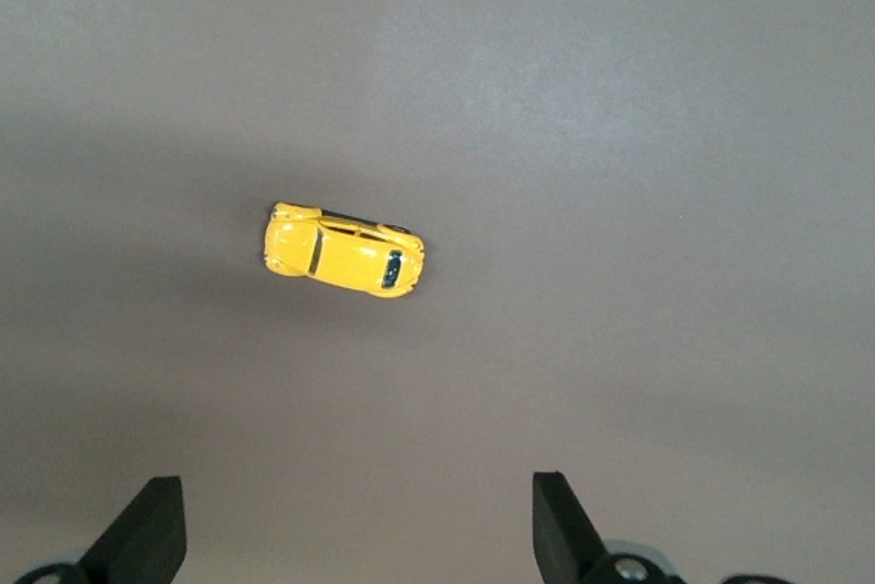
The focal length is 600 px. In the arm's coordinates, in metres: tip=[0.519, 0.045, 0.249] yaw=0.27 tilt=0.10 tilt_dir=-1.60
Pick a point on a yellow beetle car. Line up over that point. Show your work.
Yellow beetle car: at (328, 247)
Going straight down, the gripper lands at: (388, 286)
Gap right in the image ≈ -0.036 m
Gap up in the image ≈ 0.027 m
Image right, in the arm's axes = (cos(yaw), sin(yaw)) = (cos(0.27), sin(0.27)) = (0.964, 0.267)
Image up, in the arm's axes = (-sin(yaw), cos(yaw)) = (-0.267, 0.964)
Move = gap right × image right + gap up × image up = -0.036 × (0.964, 0.267) + 0.027 × (-0.267, 0.964) = (-0.042, 0.016) m
Target = tip + move = (0.519, 0.045) + (-0.042, 0.016) = (0.477, 0.061) m
Length of the move = √((-0.042)² + 0.016²) = 0.045 m
Lined up already (within 0.02 m)? 0.045 ≥ 0.02, so no
